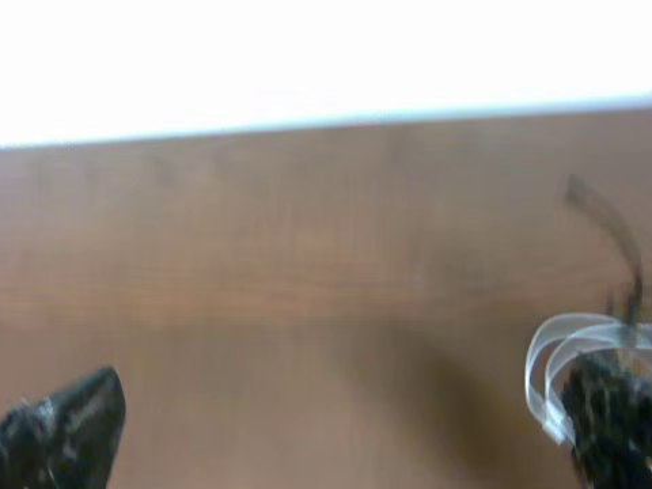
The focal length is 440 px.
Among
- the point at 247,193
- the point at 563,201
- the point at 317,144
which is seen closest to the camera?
the point at 563,201

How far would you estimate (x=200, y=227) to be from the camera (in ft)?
1.704

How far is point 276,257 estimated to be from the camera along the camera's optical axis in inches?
18.76

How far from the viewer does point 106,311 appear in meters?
0.455

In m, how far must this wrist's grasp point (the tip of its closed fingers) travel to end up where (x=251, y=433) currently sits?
0.296

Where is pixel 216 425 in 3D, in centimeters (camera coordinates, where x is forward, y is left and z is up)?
(36.6, 9.1, -15.0)

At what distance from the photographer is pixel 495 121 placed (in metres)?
0.586

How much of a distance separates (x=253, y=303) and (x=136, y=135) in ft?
1.248

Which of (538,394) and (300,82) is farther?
(300,82)

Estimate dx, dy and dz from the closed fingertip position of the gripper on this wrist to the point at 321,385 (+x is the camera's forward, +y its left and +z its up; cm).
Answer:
(28.4, 0.5, -8.6)

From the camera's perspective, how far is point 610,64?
57.2 cm

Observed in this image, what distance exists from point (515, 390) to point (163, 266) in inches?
14.55

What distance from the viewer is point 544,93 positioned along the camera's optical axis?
0.608 m

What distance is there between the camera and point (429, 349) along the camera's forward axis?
0.387 m

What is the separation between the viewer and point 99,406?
3.45 inches

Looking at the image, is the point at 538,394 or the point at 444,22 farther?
the point at 444,22

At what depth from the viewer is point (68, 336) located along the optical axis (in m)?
0.441

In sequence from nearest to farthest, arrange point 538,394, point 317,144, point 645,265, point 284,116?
1. point 538,394
2. point 645,265
3. point 317,144
4. point 284,116

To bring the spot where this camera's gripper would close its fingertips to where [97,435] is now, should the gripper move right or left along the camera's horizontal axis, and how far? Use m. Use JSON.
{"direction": "left", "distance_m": 0.046}

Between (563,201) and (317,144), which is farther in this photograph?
(317,144)

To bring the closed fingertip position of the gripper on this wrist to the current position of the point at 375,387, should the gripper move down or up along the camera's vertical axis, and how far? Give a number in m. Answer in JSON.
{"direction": "down", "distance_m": 0.086}

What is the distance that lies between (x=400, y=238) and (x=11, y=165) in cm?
58.1

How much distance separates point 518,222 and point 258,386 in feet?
1.036

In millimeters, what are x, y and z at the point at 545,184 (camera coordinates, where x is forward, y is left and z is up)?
(502, -253, 70)

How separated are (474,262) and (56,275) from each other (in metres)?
0.457

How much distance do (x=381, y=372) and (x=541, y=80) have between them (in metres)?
0.469

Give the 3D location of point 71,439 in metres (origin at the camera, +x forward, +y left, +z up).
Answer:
(0.079, 0.045, -0.035)
